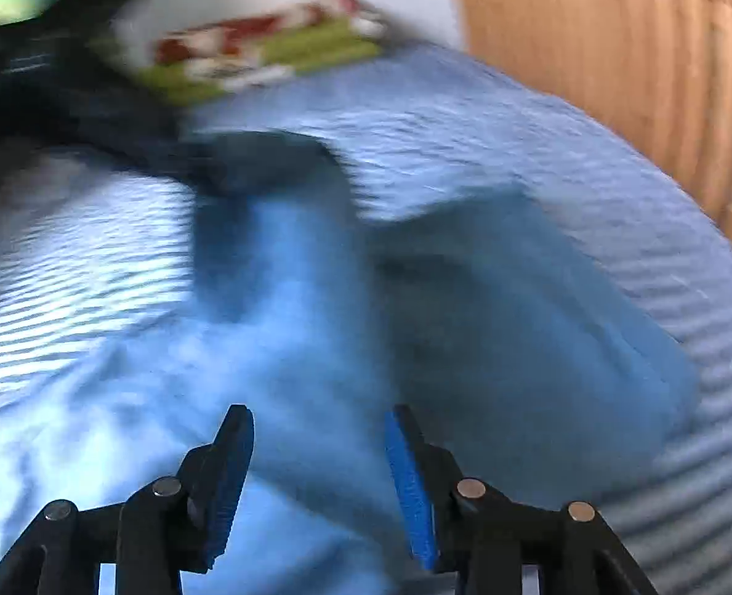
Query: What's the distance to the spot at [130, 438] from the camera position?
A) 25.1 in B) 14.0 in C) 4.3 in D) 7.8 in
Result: D
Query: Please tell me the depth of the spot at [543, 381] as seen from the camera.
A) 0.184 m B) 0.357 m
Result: A
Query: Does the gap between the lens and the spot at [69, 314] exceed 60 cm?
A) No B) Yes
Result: A
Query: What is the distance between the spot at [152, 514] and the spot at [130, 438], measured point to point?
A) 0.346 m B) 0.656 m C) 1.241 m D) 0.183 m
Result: D
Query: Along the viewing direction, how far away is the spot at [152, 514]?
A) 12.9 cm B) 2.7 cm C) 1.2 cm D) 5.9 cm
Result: D
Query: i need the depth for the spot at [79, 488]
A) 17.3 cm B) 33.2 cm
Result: A
